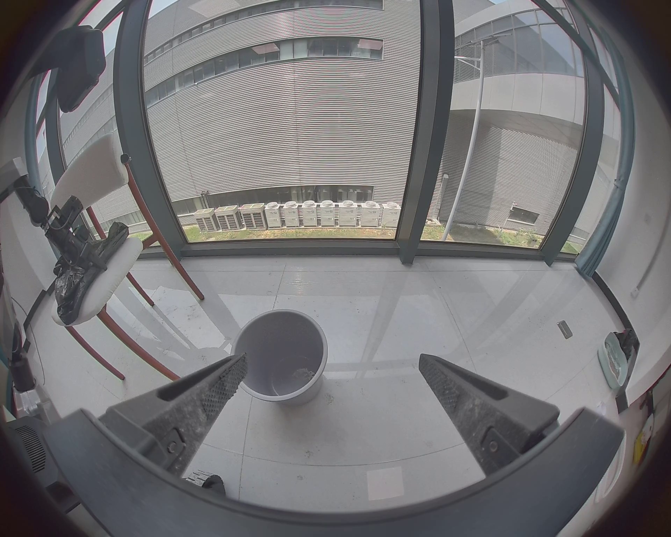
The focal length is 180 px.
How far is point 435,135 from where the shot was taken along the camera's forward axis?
0.220 m

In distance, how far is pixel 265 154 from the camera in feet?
1.292

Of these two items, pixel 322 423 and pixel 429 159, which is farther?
pixel 429 159

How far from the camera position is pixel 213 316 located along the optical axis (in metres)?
0.285

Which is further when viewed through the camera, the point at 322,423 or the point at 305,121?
the point at 305,121

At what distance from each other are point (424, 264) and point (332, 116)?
1.281ft

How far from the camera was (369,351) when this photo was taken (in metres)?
0.248

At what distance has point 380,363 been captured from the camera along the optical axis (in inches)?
9.22

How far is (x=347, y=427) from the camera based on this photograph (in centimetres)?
17.5

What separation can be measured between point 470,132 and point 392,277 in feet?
1.137

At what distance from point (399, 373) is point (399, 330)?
2.77 inches

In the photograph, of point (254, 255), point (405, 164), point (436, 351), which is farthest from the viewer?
point (254, 255)

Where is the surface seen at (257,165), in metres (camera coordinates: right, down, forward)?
(-0.200, -0.270, 0.410)

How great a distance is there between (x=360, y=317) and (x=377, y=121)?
14.07 inches

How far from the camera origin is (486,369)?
210 millimetres

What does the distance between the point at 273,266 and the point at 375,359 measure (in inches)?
10.70

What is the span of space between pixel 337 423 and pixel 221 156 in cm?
58.7

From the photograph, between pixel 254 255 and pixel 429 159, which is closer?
pixel 429 159

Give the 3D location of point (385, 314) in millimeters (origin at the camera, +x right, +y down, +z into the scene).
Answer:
(86, 76, 295)

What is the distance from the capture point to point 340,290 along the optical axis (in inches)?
13.17

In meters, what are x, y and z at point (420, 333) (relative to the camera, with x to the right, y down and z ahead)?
(0.138, 0.102, 0.267)

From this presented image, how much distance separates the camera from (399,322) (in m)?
0.284

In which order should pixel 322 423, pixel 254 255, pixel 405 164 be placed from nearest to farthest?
pixel 322 423 → pixel 405 164 → pixel 254 255
